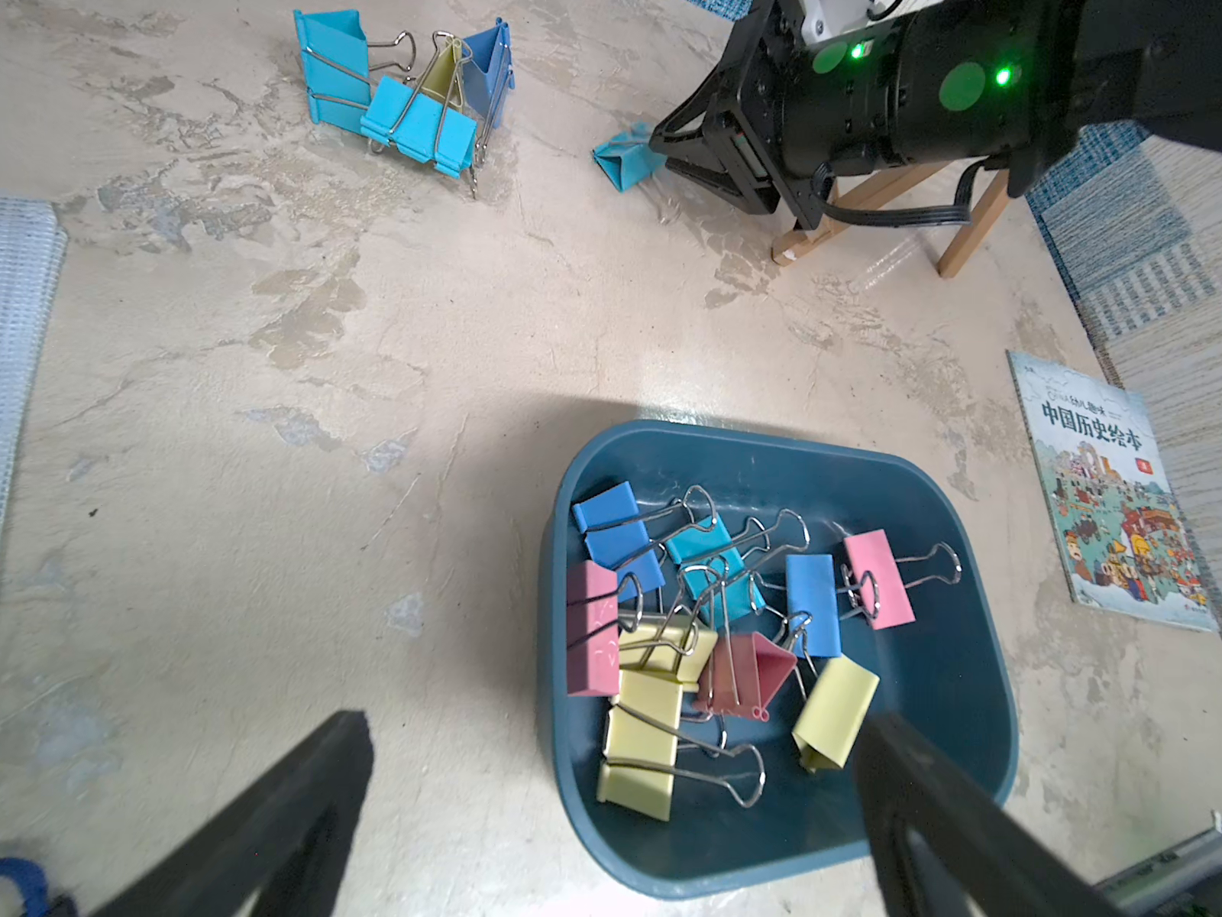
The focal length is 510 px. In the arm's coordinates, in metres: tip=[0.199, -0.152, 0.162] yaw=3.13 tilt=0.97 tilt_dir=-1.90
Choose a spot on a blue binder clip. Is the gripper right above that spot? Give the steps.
Blue binder clip: pixel (334, 46)
Where the gripper would land: (477, 713)
Error right in the picture ≈ -0.108 m
Error up in the picture ≈ 0.279 m
Picture right, in the arm's axes = (cos(yaw), sin(yaw)) = (cos(3.13), sin(3.13)) = (-1.000, 0.012)
Picture up, in the arm's axes = (-sin(yaw), cos(yaw)) = (-0.012, -1.000)
Move = error right × picture right + error up × picture up = -0.108 × (-1.000, 0.012) + 0.279 × (-0.012, -1.000) = (0.105, -0.280) m
Goal = tip + move = (0.199, -0.152) + (0.105, -0.280) = (0.304, -0.432) m
Distance to move = √(0.105² + (-0.280)²) = 0.299 m
Lined up (within 0.02 m)? 0.299 ≥ 0.02, so no
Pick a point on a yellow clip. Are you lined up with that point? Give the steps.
Yellow clip: pixel (834, 714)
Where the gripper would land: (477, 713)
Error right in the picture ≈ 0.171 m
Error up in the picture ≈ -0.003 m
Picture right, in the arm's axes = (cos(yaw), sin(yaw)) = (cos(3.13), sin(3.13)) = (-1.000, 0.012)
Picture up, in the arm's axes = (-sin(yaw), cos(yaw)) = (-0.012, -1.000)
Move = error right × picture right + error up × picture up = 0.171 × (-1.000, 0.012) + (-0.003) × (-0.012, -1.000) = (-0.171, 0.005) m
Goal = tip + move = (0.199, -0.152) + (-0.171, 0.005) = (0.028, -0.147) m
Distance to move = √((-0.171)² + 0.005²) = 0.171 m
Lined up (within 0.02 m)? 0.171 ≥ 0.02, so no
